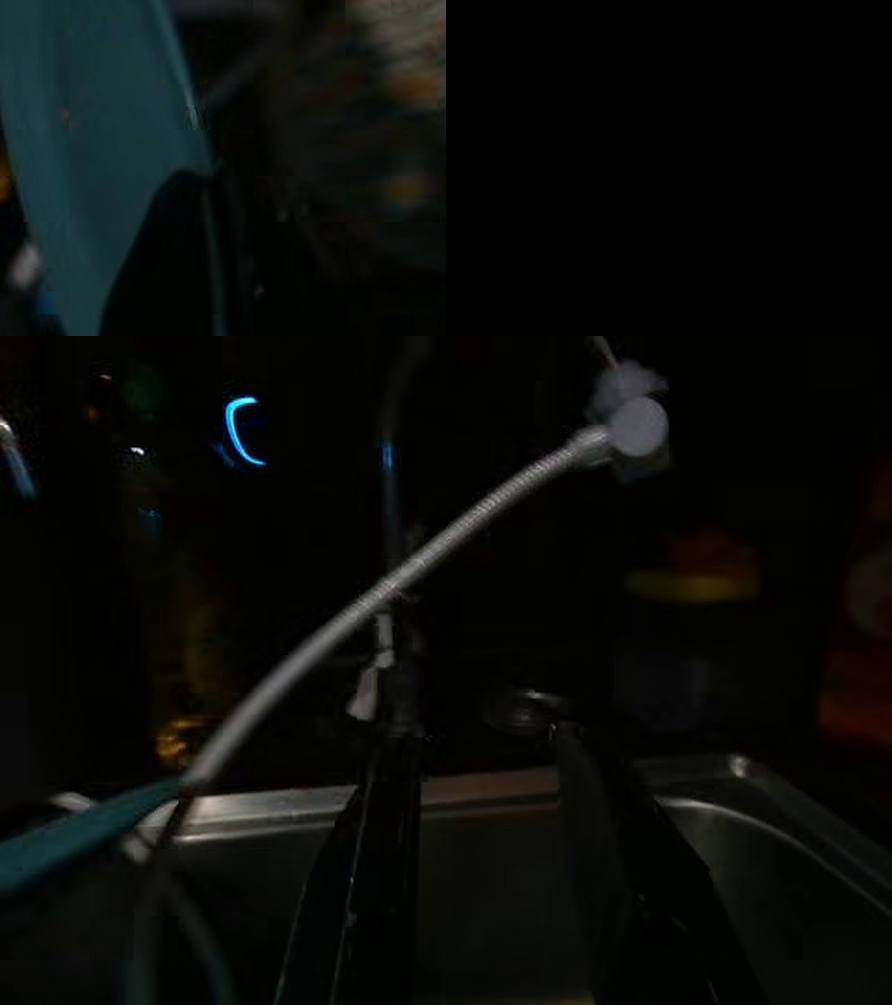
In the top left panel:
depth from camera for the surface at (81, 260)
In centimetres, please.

21.5cm.

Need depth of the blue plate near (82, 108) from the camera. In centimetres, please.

It's roughly 19.1cm from the lens.

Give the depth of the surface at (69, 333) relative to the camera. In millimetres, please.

About 231mm.

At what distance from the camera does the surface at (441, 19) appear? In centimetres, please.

The depth is 28.7cm.

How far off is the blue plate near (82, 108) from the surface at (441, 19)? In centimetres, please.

18.7cm

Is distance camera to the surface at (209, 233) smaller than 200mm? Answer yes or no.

Yes.

